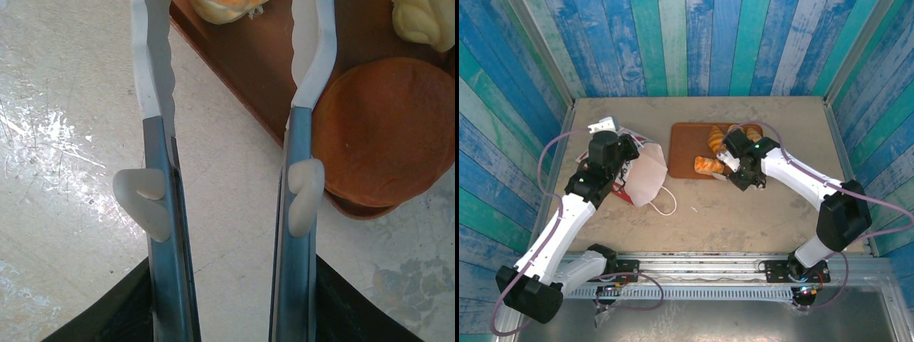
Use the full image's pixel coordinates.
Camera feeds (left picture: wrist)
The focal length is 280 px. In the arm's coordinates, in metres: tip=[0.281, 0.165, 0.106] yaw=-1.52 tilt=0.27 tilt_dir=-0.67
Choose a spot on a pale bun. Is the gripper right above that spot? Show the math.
Pale bun: at (426, 21)
Where the gripper would land: (205, 177)
Offset right in the image ≈ 0.123 m
Offset up in the image ≈ 0.093 m
Image right, in the arm's axes = (cos(yaw), sin(yaw)) = (cos(-1.52), sin(-1.52)) = (0.051, -0.999)
Image up, in the arm's axes = (-sin(yaw), cos(yaw)) = (0.999, 0.051)
Move = offset right × image right + offset up × image up = 0.123 × (0.051, -0.999) + 0.093 × (0.999, 0.051) = (0.099, -0.118) m
Goal = tip + move = (0.281, 0.165) + (0.099, -0.118) = (0.380, 0.047) m
Length of the move = √(0.099² + (-0.118)²) = 0.154 m
Lined up (within 0.02 m)? 0.154 ≥ 0.02, so no
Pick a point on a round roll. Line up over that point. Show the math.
Round roll: at (384, 136)
Where the gripper would land: (205, 177)
Offset right in the image ≈ 0.091 m
Offset up in the image ≈ 0.033 m
Image right, in the arm's axes = (cos(yaw), sin(yaw)) = (cos(-1.52), sin(-1.52)) = (0.051, -0.999)
Image up, in the arm's axes = (-sin(yaw), cos(yaw)) = (0.999, 0.051)
Move = offset right × image right + offset up × image up = 0.091 × (0.051, -0.999) + 0.033 × (0.999, 0.051) = (0.038, -0.089) m
Goal = tip + move = (0.281, 0.165) + (0.038, -0.089) = (0.319, 0.076) m
Length of the move = √(0.038² + (-0.089)²) = 0.097 m
Lined up to begin with (within 0.02 m)? 0.097 ≥ 0.02, so no
